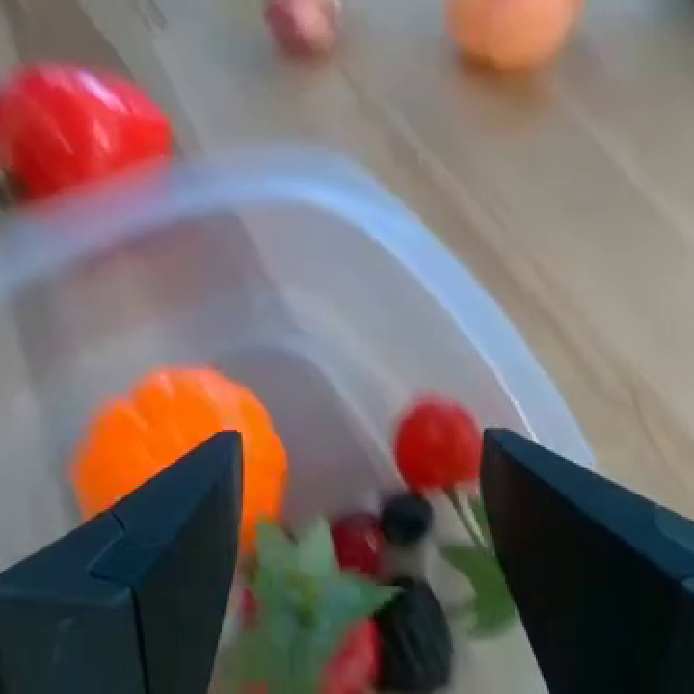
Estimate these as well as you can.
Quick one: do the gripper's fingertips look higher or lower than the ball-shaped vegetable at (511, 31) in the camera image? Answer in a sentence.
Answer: The gripper's fingertips are lower in the camera image.
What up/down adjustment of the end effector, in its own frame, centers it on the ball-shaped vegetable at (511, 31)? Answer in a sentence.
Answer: For the arm to point straight at the ball-shaped vegetable at (511, 31), its up/down shift in gripper coordinates is 8.7 cm up.
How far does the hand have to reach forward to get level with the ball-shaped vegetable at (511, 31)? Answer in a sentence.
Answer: The forward offset of the ball-shaped vegetable at (511, 31) from the gripper's fingertips along the tool axis is 17.4 cm.
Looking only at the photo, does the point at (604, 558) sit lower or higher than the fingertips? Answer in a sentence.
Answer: In the photo, the point at (604, 558) appears lower than the fingertips.
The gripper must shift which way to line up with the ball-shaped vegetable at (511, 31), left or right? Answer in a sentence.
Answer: In the photo, the ball-shaped vegetable at (511, 31) is found to the right of the gripper.
